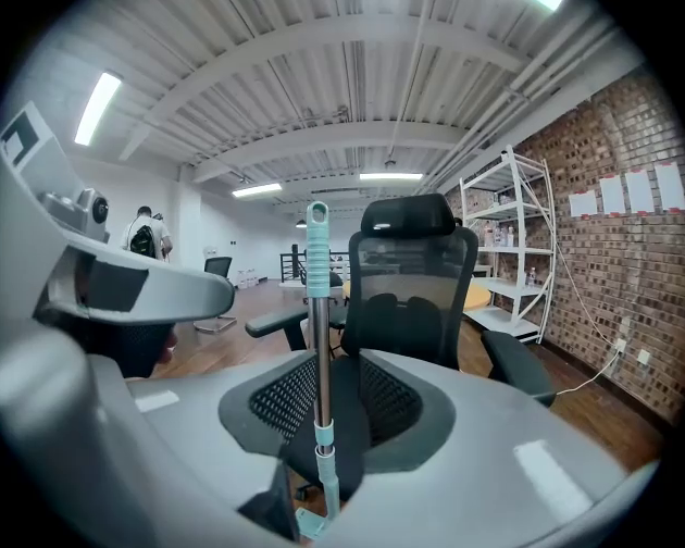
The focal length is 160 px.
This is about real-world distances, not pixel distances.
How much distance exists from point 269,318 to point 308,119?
9.368 ft

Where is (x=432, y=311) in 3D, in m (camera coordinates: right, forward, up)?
(0.319, 0.540, -0.134)

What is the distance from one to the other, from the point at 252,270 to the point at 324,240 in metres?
5.872

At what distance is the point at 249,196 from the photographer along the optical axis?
416.2 centimetres

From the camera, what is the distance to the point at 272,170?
11.101 ft

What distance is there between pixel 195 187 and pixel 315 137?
2.852 metres

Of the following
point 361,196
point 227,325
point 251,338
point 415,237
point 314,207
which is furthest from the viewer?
point 361,196

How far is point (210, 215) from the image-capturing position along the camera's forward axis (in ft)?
10.820

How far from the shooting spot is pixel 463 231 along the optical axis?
49.6cm

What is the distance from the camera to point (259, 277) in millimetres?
5690

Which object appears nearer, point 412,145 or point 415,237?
point 415,237

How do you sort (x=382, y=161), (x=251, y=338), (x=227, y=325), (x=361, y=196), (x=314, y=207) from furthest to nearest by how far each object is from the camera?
(x=361, y=196)
(x=382, y=161)
(x=227, y=325)
(x=251, y=338)
(x=314, y=207)

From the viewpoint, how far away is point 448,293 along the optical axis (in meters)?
0.520

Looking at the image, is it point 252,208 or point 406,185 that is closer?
point 406,185

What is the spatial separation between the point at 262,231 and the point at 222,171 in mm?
3133

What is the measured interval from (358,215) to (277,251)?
343.5 centimetres

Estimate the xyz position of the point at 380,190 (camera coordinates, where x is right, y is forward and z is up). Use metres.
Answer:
(1.117, 4.514, 2.467)

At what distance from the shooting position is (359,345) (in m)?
0.652

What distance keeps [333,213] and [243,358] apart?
460.9 centimetres

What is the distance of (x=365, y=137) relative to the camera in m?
2.019

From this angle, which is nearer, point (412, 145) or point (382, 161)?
point (412, 145)

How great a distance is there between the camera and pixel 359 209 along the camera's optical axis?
16.208ft

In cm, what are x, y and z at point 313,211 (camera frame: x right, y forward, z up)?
(-2.9, 15.8, 6.3)
